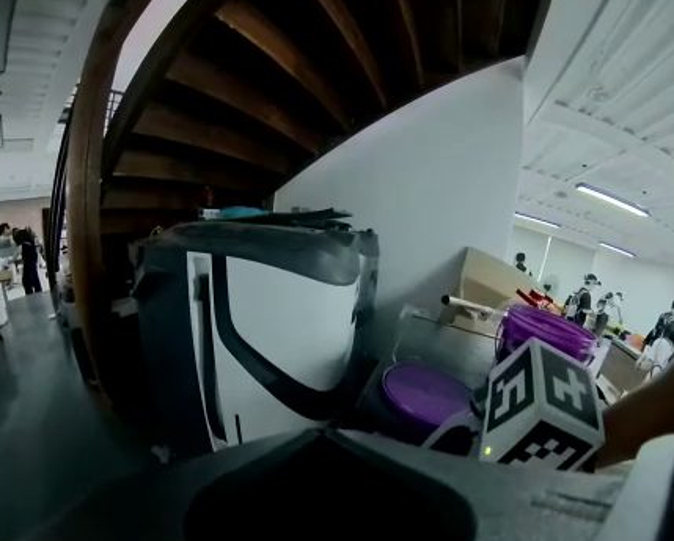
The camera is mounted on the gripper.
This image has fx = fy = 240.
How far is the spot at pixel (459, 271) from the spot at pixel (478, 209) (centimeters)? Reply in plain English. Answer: It comes to 41.5 cm.
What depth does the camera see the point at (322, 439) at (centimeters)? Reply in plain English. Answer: About 8.5 cm.
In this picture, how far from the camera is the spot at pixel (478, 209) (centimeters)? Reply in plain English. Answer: Somewhere near 144.0 cm.
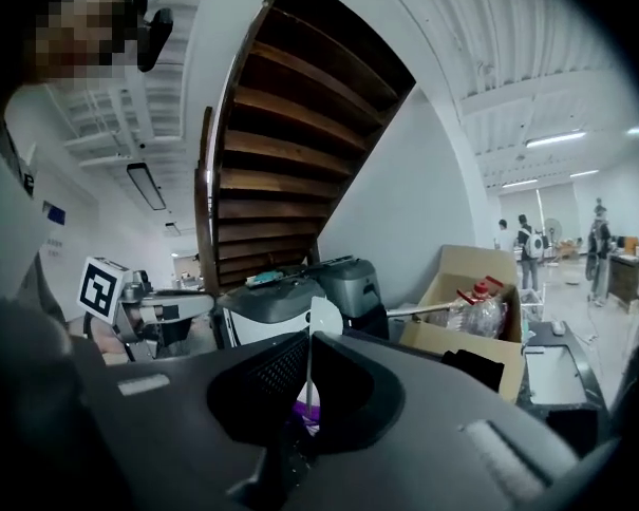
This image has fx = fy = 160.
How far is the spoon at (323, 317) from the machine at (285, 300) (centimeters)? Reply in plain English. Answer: It comes to 59.8 cm.
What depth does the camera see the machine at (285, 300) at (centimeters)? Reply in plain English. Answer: About 68.5 cm.
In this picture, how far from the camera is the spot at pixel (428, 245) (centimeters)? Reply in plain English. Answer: Somewhere near 116.7 cm.
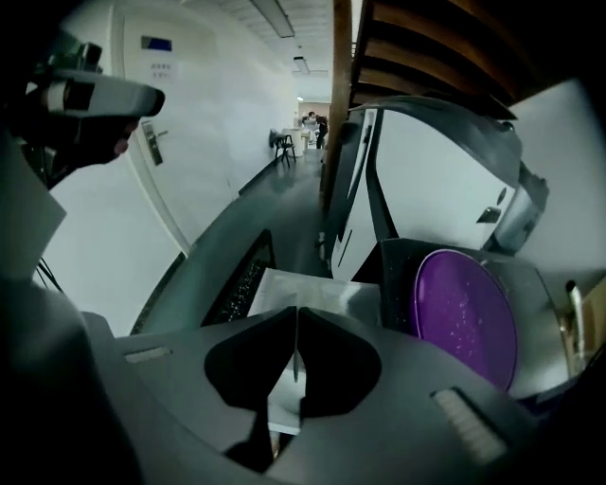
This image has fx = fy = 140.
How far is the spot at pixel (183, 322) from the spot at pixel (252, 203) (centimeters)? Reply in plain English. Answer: It comes to 146.0 cm.
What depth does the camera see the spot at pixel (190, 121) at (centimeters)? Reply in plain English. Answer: About 89.0 cm.
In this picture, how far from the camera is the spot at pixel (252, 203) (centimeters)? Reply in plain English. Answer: Somewhere near 175.7 cm.
